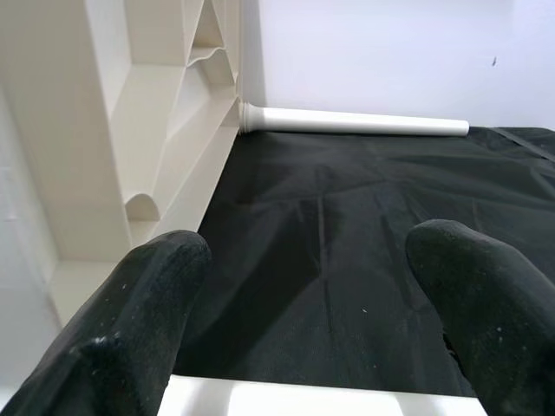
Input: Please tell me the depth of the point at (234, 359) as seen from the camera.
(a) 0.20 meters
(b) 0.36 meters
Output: a
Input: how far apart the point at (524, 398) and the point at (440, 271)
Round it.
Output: 0.03 meters
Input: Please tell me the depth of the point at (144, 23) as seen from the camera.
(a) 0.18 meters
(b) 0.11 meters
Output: a
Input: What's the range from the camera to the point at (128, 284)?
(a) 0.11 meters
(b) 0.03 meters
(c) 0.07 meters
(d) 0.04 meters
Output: c
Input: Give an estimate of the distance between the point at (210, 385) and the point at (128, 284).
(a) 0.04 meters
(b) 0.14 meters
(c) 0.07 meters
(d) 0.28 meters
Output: b
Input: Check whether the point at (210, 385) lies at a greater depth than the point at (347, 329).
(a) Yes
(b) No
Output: b
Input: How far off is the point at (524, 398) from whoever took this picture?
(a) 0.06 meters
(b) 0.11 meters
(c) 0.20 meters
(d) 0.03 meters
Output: a
